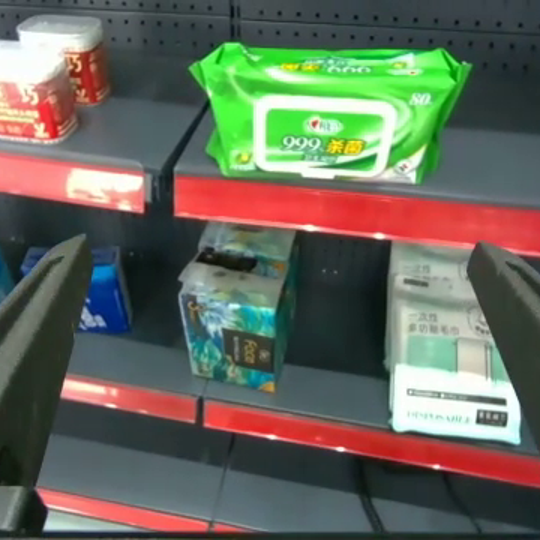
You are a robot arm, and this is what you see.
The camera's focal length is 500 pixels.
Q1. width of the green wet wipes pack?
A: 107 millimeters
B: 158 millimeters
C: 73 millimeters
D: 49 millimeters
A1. A

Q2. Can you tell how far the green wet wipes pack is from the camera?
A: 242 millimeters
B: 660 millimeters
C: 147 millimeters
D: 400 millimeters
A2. D

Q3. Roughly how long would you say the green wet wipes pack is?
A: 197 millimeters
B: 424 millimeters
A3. A

